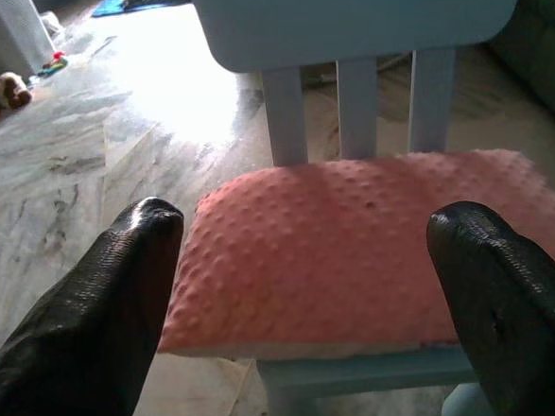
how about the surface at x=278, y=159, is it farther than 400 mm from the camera yes
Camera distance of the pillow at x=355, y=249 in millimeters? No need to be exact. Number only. 365
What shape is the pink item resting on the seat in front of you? Roughly rectangular, like a cushion
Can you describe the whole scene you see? A pale blue-grey chair with a slatted back stands on a shiny floor, and a pink pillow lies on its seat. Your two black gripper fingers reach in from the left and right. Bright light reflects off the floor, and a few small items lie in the background at the upper left.
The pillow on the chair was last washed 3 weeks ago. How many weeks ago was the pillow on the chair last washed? 3 weeks
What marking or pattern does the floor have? Marble-like grey veining
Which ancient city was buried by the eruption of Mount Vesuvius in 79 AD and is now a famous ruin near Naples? Pompeii
